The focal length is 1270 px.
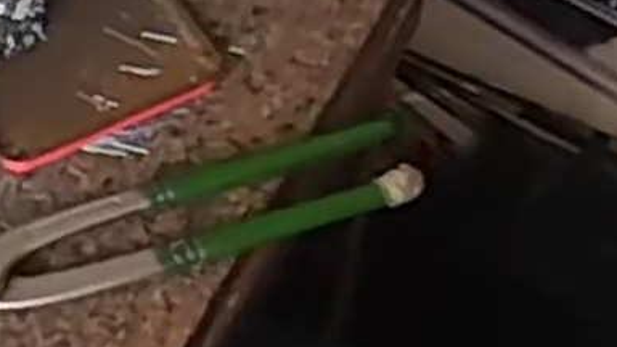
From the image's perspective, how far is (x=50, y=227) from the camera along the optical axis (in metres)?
0.48

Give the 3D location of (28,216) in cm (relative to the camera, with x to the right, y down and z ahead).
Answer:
(-11.0, 1.7, 49.3)

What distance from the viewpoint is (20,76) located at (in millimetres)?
525

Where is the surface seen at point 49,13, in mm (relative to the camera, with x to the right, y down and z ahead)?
(-111, -69, 540)

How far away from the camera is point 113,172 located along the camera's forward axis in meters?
0.51

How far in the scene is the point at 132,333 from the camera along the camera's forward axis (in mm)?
467

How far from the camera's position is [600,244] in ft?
4.35

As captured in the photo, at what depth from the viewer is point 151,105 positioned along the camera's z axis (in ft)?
1.72

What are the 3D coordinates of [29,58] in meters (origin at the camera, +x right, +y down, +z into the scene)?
(-0.118, -0.049, 0.533)

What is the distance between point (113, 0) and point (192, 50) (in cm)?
4.4

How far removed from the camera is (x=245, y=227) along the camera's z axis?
48.5 cm

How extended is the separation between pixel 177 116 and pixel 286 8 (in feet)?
0.24

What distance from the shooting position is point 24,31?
530mm

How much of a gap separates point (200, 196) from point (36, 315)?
0.261 feet

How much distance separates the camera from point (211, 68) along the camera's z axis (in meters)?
0.54
